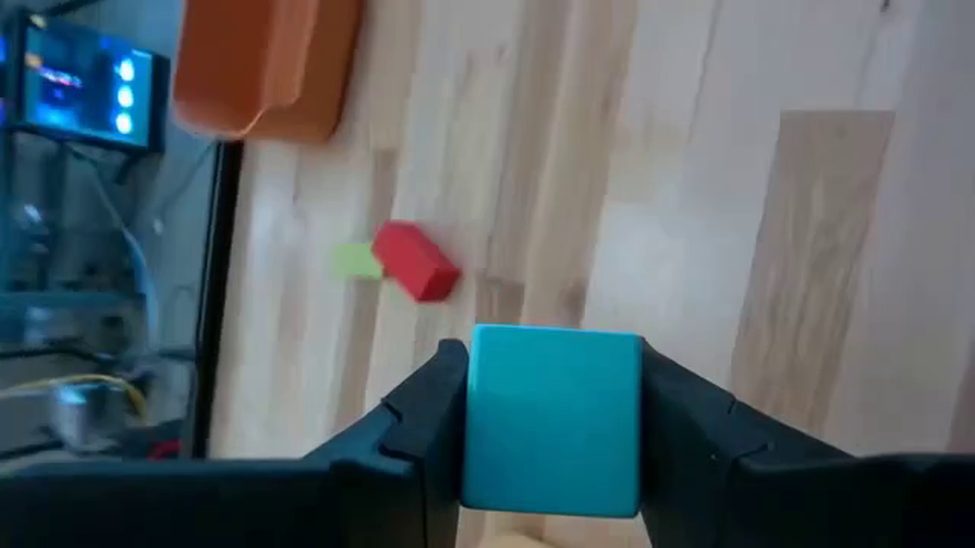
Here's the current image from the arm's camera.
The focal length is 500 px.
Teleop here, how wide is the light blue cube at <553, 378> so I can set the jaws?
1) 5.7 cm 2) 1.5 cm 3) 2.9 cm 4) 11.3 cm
3
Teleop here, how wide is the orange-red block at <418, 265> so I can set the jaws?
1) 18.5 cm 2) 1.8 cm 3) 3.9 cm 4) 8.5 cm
3
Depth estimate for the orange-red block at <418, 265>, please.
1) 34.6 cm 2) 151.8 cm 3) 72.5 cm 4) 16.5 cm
1
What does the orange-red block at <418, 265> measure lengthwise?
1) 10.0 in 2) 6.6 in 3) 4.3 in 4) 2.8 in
4
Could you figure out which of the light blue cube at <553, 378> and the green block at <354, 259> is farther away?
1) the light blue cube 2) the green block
2
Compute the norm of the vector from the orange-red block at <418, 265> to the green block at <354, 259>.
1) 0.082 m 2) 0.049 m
1
